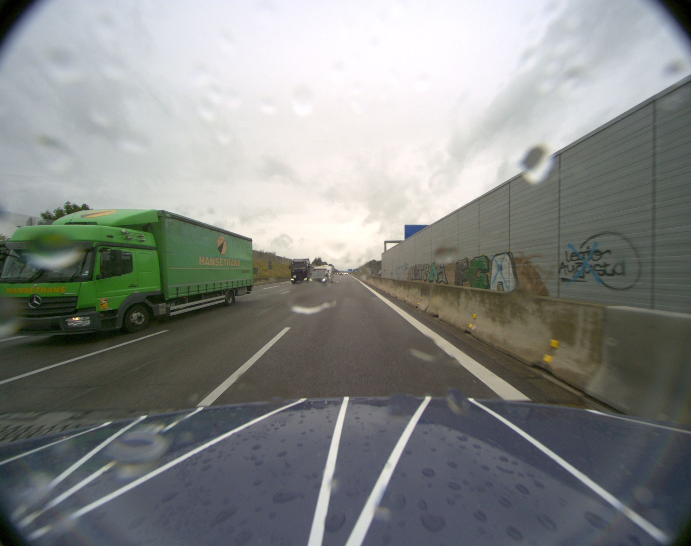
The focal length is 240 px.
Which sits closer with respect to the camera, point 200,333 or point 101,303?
point 101,303

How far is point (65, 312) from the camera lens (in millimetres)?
5698

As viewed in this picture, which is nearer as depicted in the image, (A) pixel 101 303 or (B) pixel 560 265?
(A) pixel 101 303

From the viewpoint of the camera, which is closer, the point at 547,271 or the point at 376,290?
the point at 547,271

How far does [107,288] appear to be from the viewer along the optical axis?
19.9 ft

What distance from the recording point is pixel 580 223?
591 cm

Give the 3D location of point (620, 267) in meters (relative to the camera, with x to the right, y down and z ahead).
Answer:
(5.73, -0.17, 5.08)

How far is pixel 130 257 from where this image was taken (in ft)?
22.3

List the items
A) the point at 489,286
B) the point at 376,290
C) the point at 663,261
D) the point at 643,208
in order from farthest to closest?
the point at 376,290
the point at 489,286
the point at 643,208
the point at 663,261

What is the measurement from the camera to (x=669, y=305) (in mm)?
4283

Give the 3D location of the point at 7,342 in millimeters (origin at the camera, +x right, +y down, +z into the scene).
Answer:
(-9468, 1853, 6761)

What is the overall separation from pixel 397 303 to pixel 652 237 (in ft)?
28.3

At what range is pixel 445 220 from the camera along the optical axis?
46.3 ft

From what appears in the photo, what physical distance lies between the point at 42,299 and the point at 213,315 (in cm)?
479

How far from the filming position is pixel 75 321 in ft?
18.7

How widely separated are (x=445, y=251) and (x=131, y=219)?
14.1 m

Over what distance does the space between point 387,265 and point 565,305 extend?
94.9ft

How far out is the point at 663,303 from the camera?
4.38m

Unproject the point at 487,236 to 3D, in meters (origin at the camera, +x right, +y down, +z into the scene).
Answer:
(5.75, -1.60, 9.90)

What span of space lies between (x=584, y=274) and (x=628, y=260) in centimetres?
98

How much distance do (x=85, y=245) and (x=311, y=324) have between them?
6.06m

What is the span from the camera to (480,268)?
10.4m

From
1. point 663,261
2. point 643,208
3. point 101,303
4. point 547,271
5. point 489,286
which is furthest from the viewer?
point 489,286
